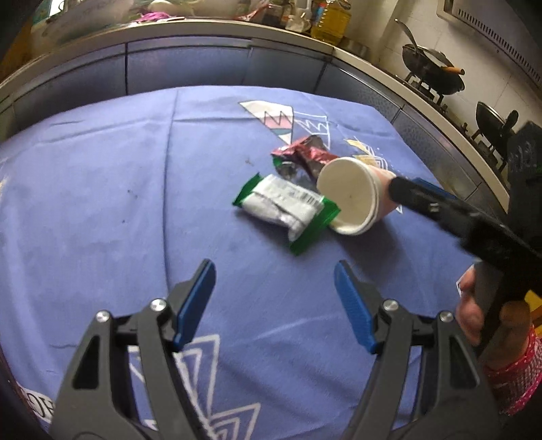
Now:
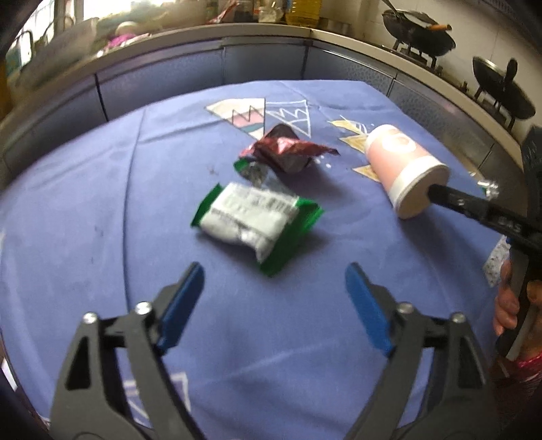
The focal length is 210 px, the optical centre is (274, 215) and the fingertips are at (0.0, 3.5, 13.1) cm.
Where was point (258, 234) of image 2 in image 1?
[295, 218]
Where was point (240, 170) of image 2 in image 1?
[276, 165]
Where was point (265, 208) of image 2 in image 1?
[299, 199]
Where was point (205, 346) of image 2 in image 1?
[239, 309]
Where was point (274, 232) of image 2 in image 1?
[306, 219]
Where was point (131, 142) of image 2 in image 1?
[166, 118]
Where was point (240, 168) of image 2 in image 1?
[277, 164]
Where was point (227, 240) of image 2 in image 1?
[268, 220]
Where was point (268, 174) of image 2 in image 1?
[298, 173]
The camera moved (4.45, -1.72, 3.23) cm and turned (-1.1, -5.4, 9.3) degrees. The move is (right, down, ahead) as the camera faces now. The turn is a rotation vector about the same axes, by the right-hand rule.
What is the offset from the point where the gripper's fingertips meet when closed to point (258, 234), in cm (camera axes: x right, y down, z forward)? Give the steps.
Match in image 1: (295, 218)
Lens distortion: small
Without the rotation = (295, 218) rotated by (1.1, 5.4, -9.3) degrees = (315, 209)
Disparity in x = 315 - 258 = 57 px
Pixels from centre = 315 - 274 = 41 px
Depth = (focal length * move right - pixels from centre * move ahead) / disparity = (210 * 4.45 - 41 * 3.23) / 57 = (934.5 - 132.43) / 57 = 802.07 / 57 = 14.1 cm
Right of the camera = (x - centre x) * depth / focal length = (258 - 274) * 14.1 / 210 = -1.1 cm
Down from the camera = (y - centre y) * depth / focal length = (234 - 215) * 14.1 / 210 = 1.3 cm
From the fingertips = (right, down, depth) - fingertips = (-1.1, 1.3, 14.1) - (0.0, 3.5, 13.1) = (-1.1, -2.2, 1.0) cm
Between the fingers? no
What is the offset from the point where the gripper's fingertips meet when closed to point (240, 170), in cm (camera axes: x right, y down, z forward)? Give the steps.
Match in image 1: (276, 165)
Lens distortion: small
Without the rotation = (276, 165) rotated by (1.1, 5.4, -9.3) degrees = (287, 159)
Disparity in x = 287 - 240 = 47 px
Pixels from centre = 287 - 274 = 13 px
Depth = (focal length * move right - pixels from centre * move ahead) / disparity = (210 * 4.45 - 13 * 3.23) / 47 = (934.5 - 41.99) / 47 = 892.51 / 47 = 19.0 cm
Right of the camera: about -3.2 cm
Down from the camera: about -4.2 cm
From the fingertips = (right, down, depth) - fingertips = (-3.2, -4.2, 19.0) - (0.0, 3.5, 13.1) = (-3.2, -7.7, 5.9) cm
Between the fingers? no
